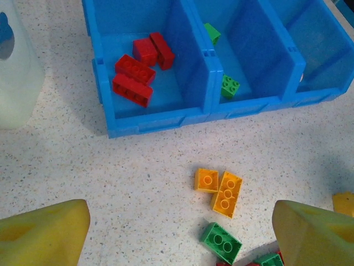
**Question:** Does the orange brick at [345, 202] lie closer than 60 centimetres to the tips of the claw? Yes or no?
**Answer:** yes

**Question:** Please say if the tray at [160, 125] is on the left or right of the tool.
**Answer:** That's left.

**Question:** What's the approach-axis offset to the tray at [160, 125] from the fingertips?
**Answer:** Estimated 22.3 centimetres.

